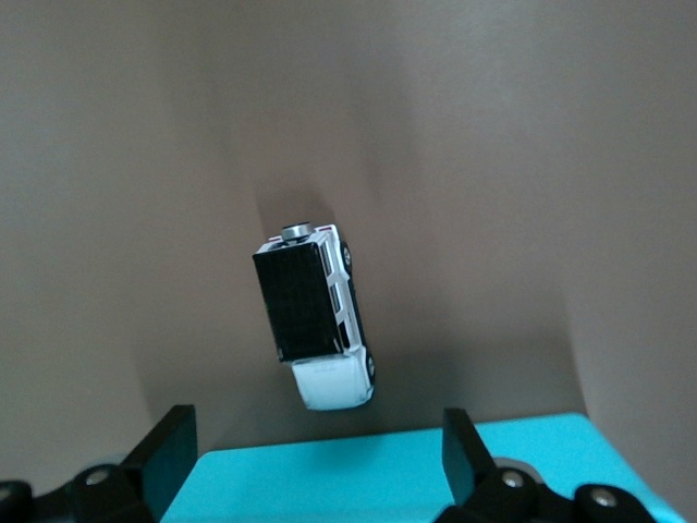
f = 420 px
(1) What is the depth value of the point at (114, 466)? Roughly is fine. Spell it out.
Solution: eleven centimetres
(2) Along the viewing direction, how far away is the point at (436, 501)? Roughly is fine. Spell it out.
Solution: seventeen centimetres
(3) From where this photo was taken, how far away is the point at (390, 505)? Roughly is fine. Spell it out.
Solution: seventeen centimetres
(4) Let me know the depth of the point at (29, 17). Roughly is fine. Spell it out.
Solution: twenty-two centimetres
